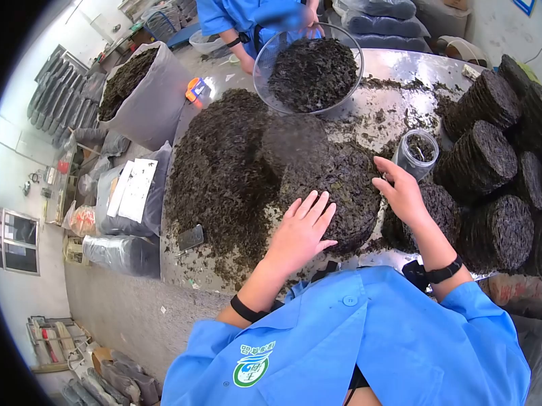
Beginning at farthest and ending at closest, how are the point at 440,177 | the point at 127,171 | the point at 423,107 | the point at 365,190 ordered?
the point at 127,171 > the point at 423,107 > the point at 440,177 > the point at 365,190

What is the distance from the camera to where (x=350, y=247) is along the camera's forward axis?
0.47 meters

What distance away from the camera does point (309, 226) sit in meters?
0.34

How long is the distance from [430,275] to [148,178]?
108.5 centimetres

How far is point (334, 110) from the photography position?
0.76 metres

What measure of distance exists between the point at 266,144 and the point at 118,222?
96.1 centimetres

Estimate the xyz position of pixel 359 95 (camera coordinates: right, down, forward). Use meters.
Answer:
(0.360, -0.458, 0.735)

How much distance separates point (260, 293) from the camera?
1.074ft

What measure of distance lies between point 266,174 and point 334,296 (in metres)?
0.57

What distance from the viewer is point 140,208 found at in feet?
2.81

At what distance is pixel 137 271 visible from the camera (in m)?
0.84

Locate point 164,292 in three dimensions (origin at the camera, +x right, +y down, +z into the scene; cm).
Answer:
(-103.1, 82.3, 164.6)

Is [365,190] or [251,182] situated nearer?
[365,190]

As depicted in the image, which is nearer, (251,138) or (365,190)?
(365,190)

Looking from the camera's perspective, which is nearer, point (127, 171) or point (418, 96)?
point (418, 96)

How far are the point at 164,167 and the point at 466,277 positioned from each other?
3.954 ft

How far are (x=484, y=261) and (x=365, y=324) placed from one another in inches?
19.30

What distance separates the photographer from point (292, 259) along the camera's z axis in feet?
1.10

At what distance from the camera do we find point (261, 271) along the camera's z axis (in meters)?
0.34

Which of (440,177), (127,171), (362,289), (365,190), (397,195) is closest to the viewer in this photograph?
(362,289)

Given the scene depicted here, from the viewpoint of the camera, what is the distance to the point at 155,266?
92.9 cm

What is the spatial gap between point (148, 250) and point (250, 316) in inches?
32.84

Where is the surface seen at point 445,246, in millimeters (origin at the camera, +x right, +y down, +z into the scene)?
(279, 73, 243)
